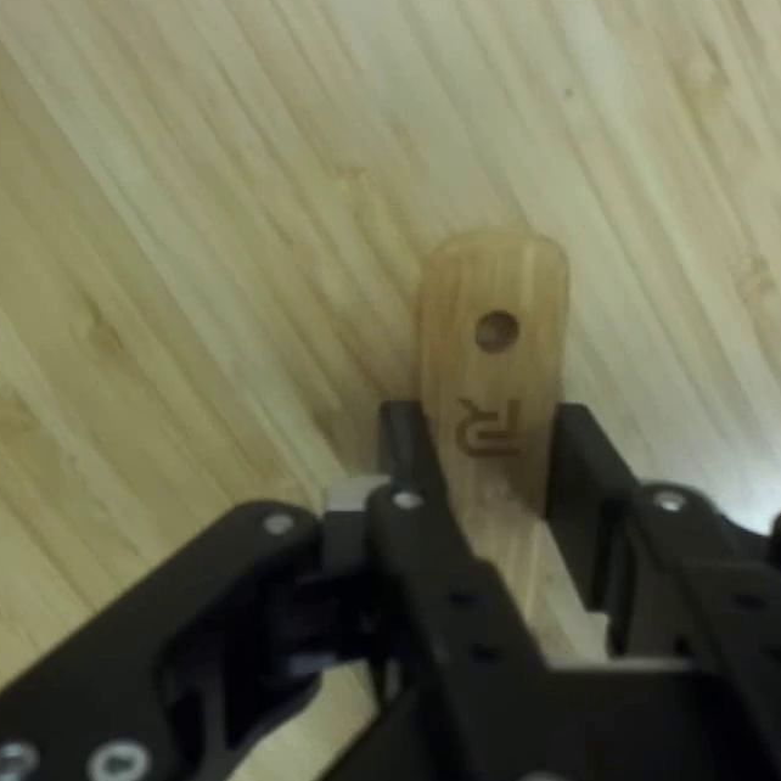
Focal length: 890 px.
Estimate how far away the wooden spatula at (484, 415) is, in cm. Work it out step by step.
True size ≈ 2.3 cm
Edge pixels: (425, 410), (552, 421)
Size in the image = √((552 - 425)² + (421 - 410)²) = 127 px
Distance from the camera = focal length × true size / size in the image = 890 × 2.3 / 127 = 16.1 cm
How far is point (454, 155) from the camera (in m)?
0.163
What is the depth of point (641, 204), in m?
0.166
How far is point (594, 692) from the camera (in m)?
0.090
